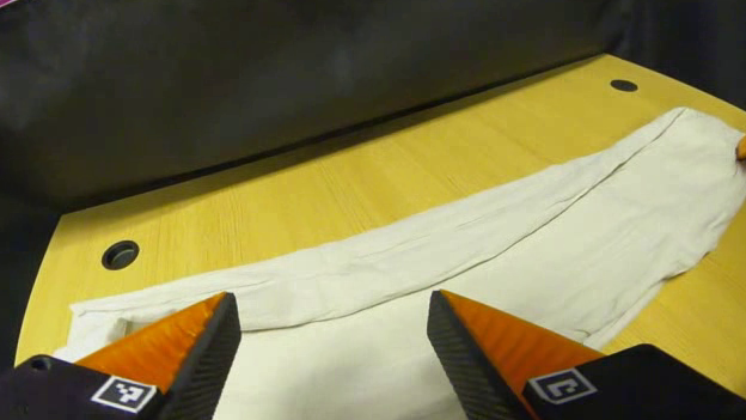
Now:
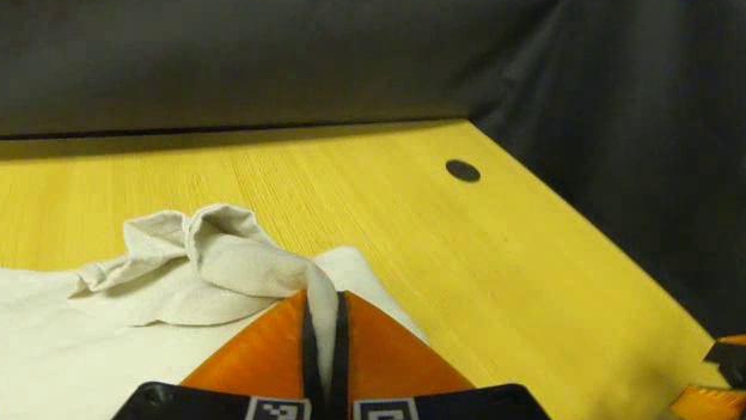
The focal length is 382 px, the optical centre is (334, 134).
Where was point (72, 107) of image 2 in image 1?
[361, 99]
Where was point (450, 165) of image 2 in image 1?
[614, 84]
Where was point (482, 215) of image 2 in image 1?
[655, 111]
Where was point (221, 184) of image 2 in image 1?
[489, 136]
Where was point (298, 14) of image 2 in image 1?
[492, 0]
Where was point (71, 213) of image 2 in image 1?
[395, 172]
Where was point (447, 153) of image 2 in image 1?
[608, 77]
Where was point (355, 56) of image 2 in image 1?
[531, 21]
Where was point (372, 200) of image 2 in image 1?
[581, 115]
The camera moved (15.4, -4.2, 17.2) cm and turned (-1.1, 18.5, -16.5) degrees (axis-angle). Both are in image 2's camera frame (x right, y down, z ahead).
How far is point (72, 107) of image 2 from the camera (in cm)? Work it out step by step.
Same point in image 1: (361, 99)
Lens distortion: too large to triangulate
Estimated depth ≈ 31.9 cm
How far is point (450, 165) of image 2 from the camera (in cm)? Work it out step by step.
Same point in image 1: (614, 84)
Lens distortion: too large to triangulate
Estimated depth ≈ 51.7 cm
